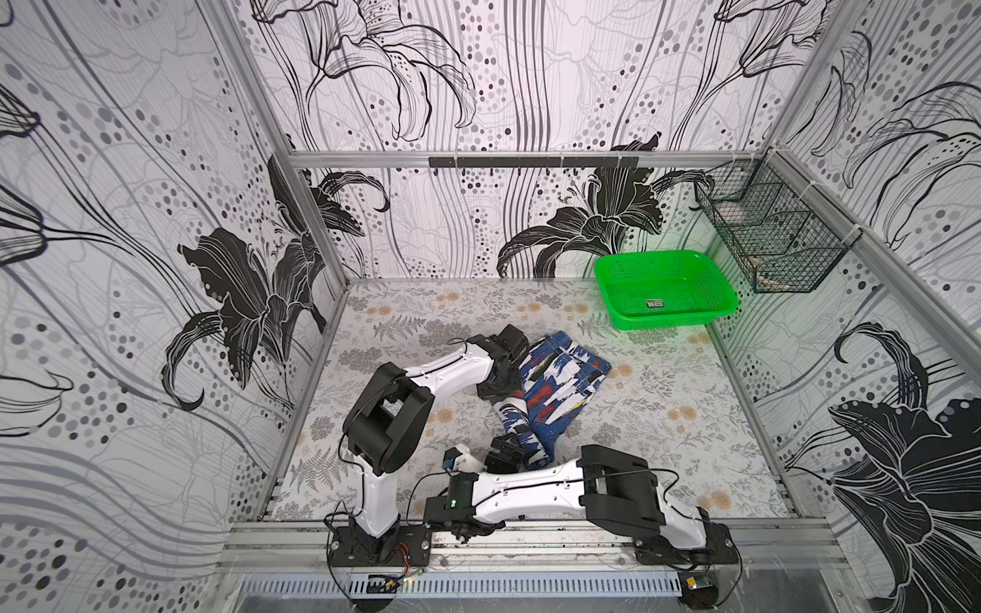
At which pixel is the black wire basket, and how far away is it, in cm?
(775, 226), 90.5 cm
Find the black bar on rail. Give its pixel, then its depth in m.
(447, 162), 0.931 m
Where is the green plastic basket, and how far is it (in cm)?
(641, 290), 120.2 cm
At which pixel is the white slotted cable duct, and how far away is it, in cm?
(653, 581), 71.8 cm
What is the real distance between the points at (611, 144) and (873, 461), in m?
0.840
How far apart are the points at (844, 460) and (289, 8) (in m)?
1.393
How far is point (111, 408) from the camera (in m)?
0.537
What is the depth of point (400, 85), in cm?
82.2
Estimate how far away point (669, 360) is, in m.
1.043
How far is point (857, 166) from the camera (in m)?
0.717
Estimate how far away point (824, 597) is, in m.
0.705
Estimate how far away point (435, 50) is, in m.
0.773
